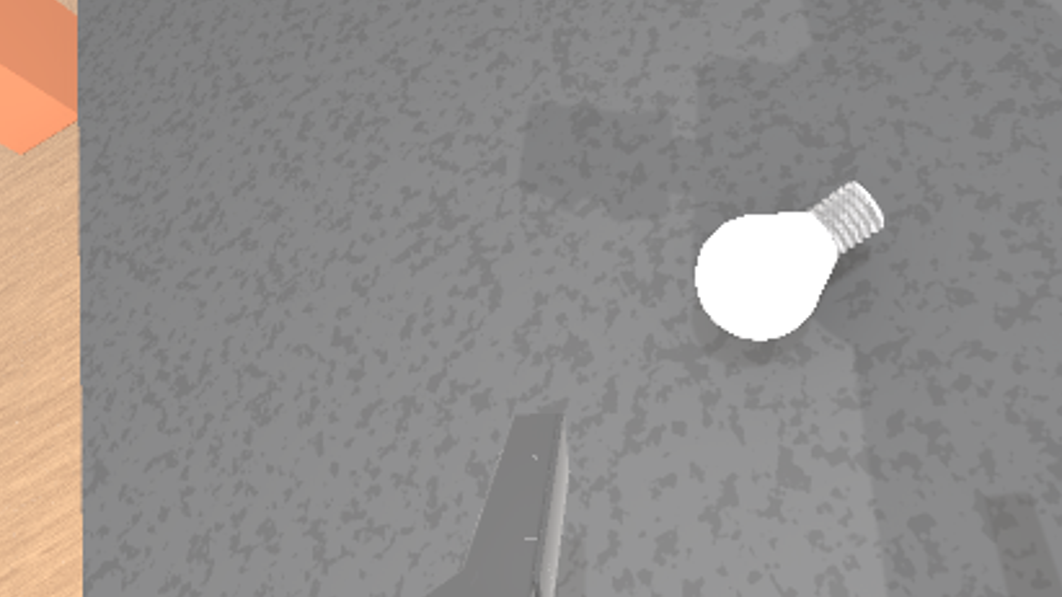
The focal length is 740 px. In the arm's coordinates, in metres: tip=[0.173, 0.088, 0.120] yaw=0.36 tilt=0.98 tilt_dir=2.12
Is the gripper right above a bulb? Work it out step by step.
Bulb: at (781, 262)
Going straight down, the gripper lands at: (840, 489)
Error right in the picture: about -0.005 m
Error up in the picture: about 0.044 m
Picture right, in the arm's axes = (cos(yaw), sin(yaw)) = (cos(0.36), sin(0.36)) = (0.936, 0.352)
Picture up, in the arm's axes = (-sin(yaw), cos(yaw)) = (-0.352, 0.936)
Move = error right * picture right + error up * picture up = -0.005 * (0.936, 0.352) + 0.044 * (-0.352, 0.936) = (-0.020, 0.039) m
Target = tip + move = (0.173, 0.088) + (-0.020, 0.039) = (0.153, 0.127) m
Distance to move = sqrt((-0.020)^2 + 0.039^2) = 0.044 m
Lined up (within 0.02 m)? 0.044 >= 0.02, so no
